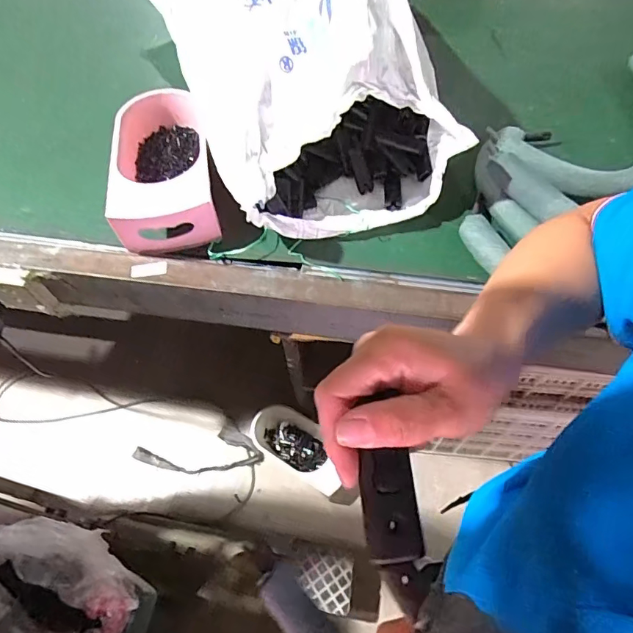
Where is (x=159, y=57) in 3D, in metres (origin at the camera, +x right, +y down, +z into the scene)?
(-0.341, -0.564, 1.010)

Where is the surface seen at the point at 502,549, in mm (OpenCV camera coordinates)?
(125, 156, 311)

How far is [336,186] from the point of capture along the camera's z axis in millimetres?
782

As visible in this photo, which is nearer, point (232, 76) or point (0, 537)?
point (0, 537)

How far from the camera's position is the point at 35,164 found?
0.82 meters

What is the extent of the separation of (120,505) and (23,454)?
0.37m

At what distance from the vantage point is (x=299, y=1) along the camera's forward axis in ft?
2.20

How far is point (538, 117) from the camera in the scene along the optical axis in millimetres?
981

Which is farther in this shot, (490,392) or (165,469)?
(165,469)

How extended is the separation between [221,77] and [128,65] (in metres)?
0.45

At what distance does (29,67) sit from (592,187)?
1069 millimetres

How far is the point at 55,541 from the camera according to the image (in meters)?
0.47

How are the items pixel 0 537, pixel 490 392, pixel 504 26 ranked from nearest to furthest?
pixel 490 392
pixel 0 537
pixel 504 26

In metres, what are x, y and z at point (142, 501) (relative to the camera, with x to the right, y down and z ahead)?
(-0.480, 0.511, 1.278)

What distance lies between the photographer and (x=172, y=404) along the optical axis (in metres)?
1.46

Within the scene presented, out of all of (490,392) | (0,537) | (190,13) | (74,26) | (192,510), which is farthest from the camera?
(192,510)

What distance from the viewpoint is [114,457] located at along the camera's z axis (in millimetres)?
1362

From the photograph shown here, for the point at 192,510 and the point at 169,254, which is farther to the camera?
the point at 192,510

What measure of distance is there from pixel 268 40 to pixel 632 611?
0.72 m

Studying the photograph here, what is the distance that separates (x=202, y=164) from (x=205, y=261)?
141mm

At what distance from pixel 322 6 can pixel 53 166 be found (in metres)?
0.54

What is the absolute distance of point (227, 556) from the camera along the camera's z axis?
1.13 meters

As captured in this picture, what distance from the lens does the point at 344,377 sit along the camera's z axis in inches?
8.82
